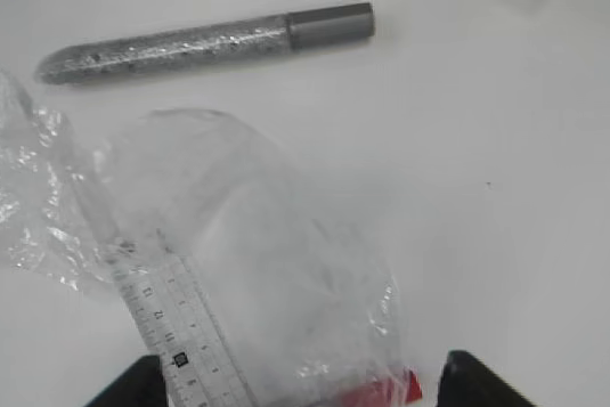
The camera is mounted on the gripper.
Query: An arrow drawn on the photo from the silver glue pen at (198, 47) to the red glue pen at (366, 401) points which way horizontally, left or right?
Result: right
Query: If the red glue pen at (366, 401) rolls and bumps the silver glue pen at (198, 47), does the silver glue pen at (198, 47) get pushed left or right as the camera sees it?
Result: left
Query: Turning the camera which way, left or right, would fail to move the ruler at (183, 342) toward the centre of the frame?
Result: right
Query: Does a leftward nudge carry the ruler at (183, 342) away from the centre or toward the centre of the image?
Result: away from the centre
